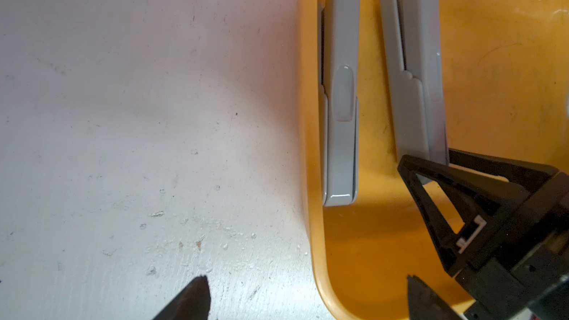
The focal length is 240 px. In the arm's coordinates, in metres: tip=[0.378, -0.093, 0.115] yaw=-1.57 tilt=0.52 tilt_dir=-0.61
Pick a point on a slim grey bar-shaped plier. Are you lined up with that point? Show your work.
Slim grey bar-shaped plier: at (418, 66)
Going straight down, the gripper lands at: (264, 216)
Offset right in the image ≈ 0.107 m
Offset up in the image ≈ 0.106 m
Image right, in the arm's axes = (cos(yaw), sin(yaw)) = (cos(-1.57), sin(-1.57)) = (0.001, -1.000)
Image up, in the arm's axes = (-sin(yaw), cos(yaw)) = (1.000, 0.001)
Move = offset right · image right + offset up · image up = 0.107 · (0.001, -1.000) + 0.106 · (1.000, 0.001) = (0.106, -0.107) m
New position = tip + move = (0.378, -0.093) + (0.106, -0.107) = (0.484, -0.200) m
Distance to move = √(0.106² + (-0.107)²) = 0.151 m
Lined up (within 0.02 m)? 0.151 ≥ 0.02, so no
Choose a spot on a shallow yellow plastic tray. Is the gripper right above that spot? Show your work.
Shallow yellow plastic tray: at (519, 54)
Going straight down, the gripper lands at: (264, 216)
Offset right in the image ≈ 0.262 m
Offset up in the image ≈ 0.137 m
Image right, in the arm's axes = (cos(yaw), sin(yaw)) = (cos(-1.57), sin(-1.57)) = (0.001, -1.000)
Image up, in the arm's axes = (-sin(yaw), cos(yaw)) = (1.000, 0.001)
Move = offset right · image right + offset up · image up = 0.262 · (0.001, -1.000) + 0.137 · (1.000, 0.001) = (0.137, -0.262) m
New position = tip + move = (0.378, -0.093) + (0.137, -0.262) = (0.515, -0.355) m
Distance to move = √(0.137² + (-0.262)²) = 0.296 m
Lined up (within 0.02 m)? 0.296 ≥ 0.02, so no
